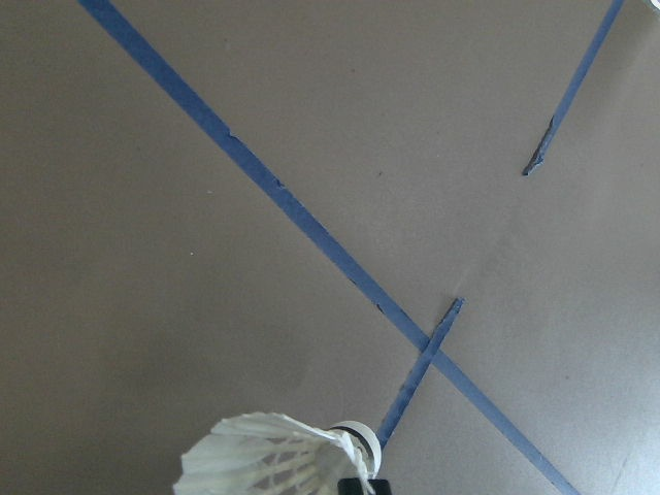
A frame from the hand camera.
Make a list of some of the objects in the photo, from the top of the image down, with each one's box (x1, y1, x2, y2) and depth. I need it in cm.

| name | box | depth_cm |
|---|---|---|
| blue tape | [78, 0, 579, 495] | 21.5 |
| blue tape | [376, 299, 464, 449] | 28.7 |

